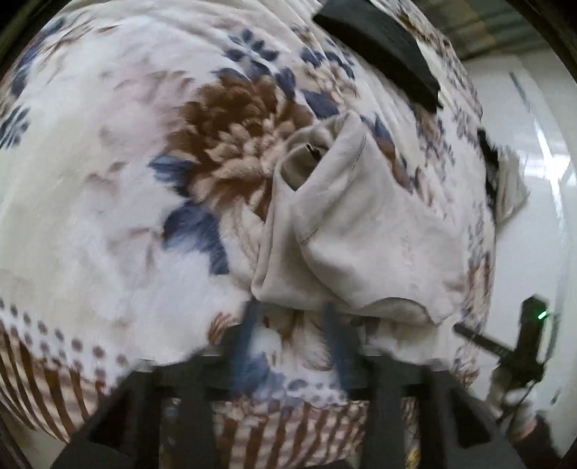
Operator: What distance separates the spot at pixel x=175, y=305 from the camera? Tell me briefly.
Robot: Somewhere near 14.9 centimetres.
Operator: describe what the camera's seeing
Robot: A crumpled grey-beige cloth lies on a floral-patterned cover, with dark gripper fingers at the bottom, a black item at the top and another dark gripper at the right.
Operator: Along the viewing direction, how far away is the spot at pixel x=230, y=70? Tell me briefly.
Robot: About 18.3 centimetres.
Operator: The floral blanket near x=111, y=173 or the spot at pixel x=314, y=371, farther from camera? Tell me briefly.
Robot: The spot at pixel x=314, y=371 is further.
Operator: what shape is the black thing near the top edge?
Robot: It looks roughly rectangular.
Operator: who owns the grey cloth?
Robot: Can't tell from the photo.
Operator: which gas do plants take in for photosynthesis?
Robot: Carbon dioxide
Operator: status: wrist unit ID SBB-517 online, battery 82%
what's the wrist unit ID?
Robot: SBB-517
